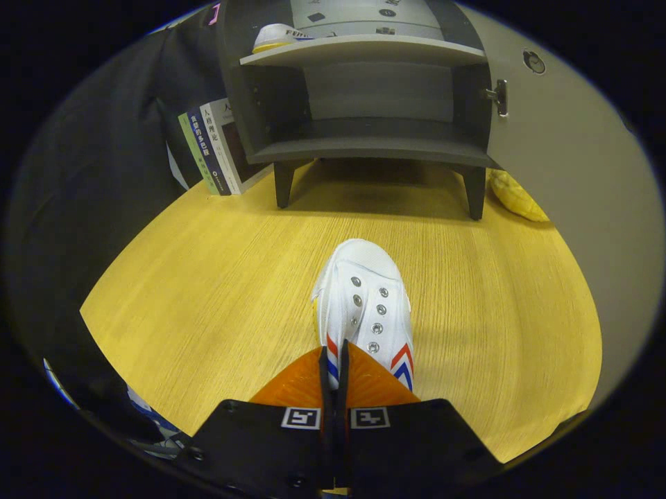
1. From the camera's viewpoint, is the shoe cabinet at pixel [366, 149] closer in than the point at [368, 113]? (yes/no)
Yes.
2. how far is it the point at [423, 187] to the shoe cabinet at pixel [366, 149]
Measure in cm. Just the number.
19
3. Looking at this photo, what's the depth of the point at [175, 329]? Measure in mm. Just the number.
234
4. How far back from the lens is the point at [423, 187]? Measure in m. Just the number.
0.39
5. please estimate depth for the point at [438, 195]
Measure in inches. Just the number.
14
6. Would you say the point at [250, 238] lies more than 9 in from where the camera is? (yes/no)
Yes.
